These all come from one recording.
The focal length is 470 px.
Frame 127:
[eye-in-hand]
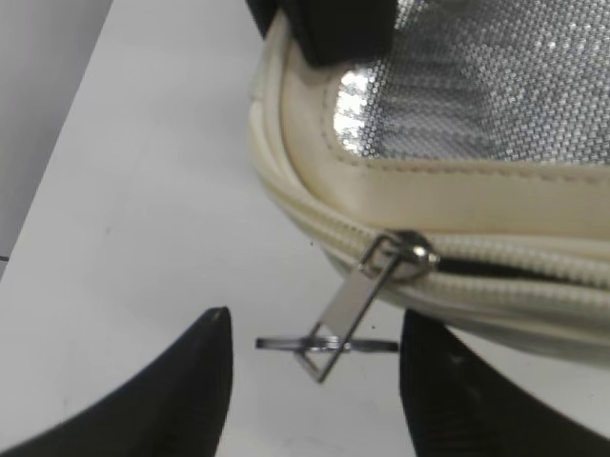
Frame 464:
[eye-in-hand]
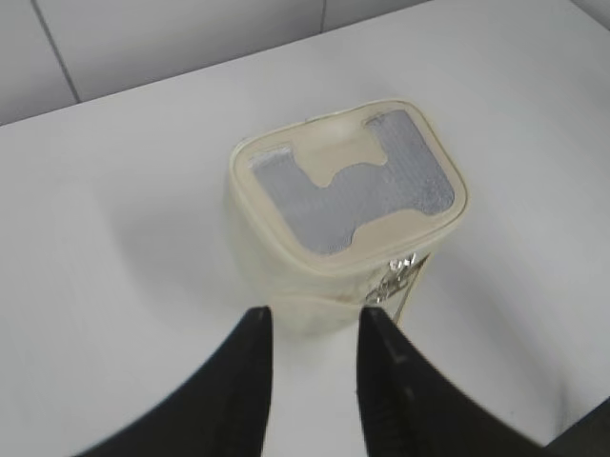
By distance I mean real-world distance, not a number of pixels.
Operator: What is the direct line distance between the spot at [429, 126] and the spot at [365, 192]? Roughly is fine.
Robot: 4 in
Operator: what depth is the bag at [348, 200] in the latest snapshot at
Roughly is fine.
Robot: 14 in
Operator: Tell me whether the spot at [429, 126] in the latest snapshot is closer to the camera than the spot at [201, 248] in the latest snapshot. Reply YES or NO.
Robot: YES
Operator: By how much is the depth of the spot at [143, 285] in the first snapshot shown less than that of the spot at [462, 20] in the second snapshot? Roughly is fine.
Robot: 16 in
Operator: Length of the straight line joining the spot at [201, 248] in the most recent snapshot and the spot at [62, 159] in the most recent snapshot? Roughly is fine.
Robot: 7 in
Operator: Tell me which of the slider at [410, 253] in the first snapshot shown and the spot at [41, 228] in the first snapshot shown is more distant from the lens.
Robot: the spot at [41, 228] in the first snapshot shown
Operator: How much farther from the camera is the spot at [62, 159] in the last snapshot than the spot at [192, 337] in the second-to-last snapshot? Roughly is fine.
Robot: 16 in
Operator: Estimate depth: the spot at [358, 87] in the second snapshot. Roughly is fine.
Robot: 24 in
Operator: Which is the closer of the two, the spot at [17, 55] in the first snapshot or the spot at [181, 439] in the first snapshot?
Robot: the spot at [181, 439] in the first snapshot
